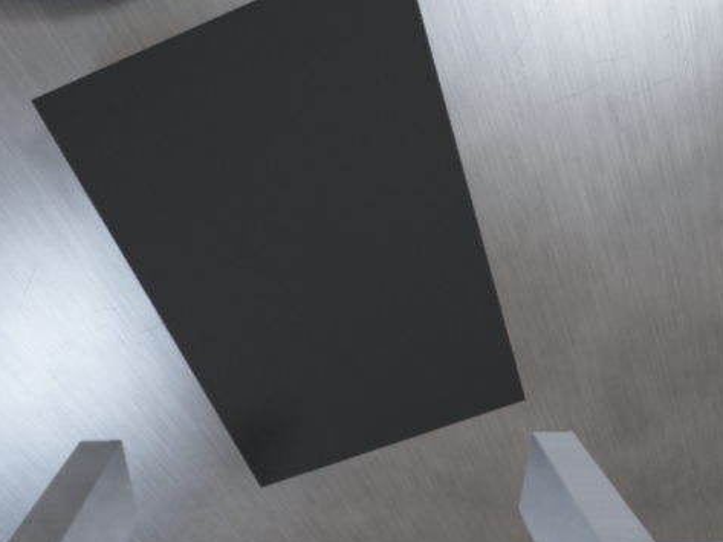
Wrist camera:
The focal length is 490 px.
> Less than 200 mm between the lens and the spot at pixel (506, 307)? Return a boolean.
false
> The spot at pixel (630, 455) — depth? Roughly is fine.
293 mm
> Checking: how far is the box at pixel (300, 217) from the spot at pixel (480, 322)? Roughly is fine.
89 mm
> What's the distance to the box at pixel (300, 217) from the camera position? Roughly is fine.
191 mm
